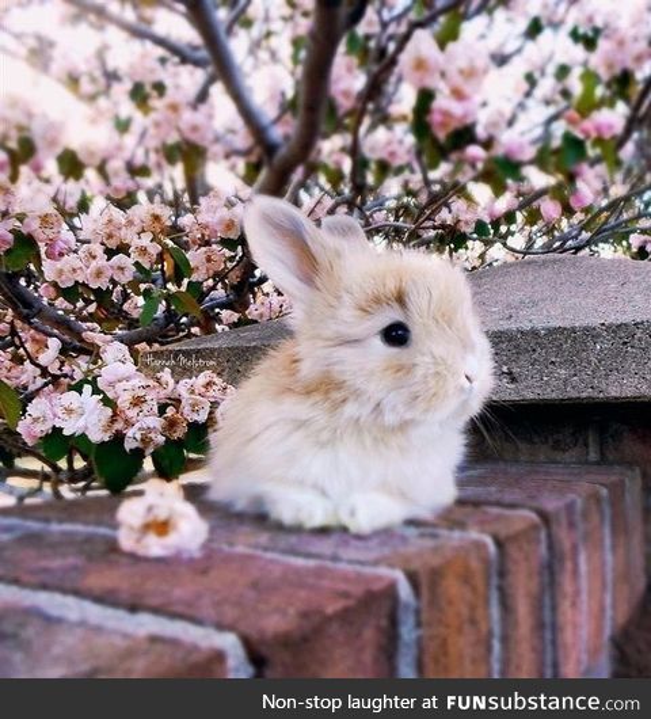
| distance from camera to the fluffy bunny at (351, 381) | 53.4 cm |
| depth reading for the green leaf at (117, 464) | 71.8 cm |
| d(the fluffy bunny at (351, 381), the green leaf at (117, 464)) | 24.0 cm |
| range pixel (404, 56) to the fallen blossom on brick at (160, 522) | 24.2 cm |
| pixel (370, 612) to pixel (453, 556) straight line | 5.4 cm |
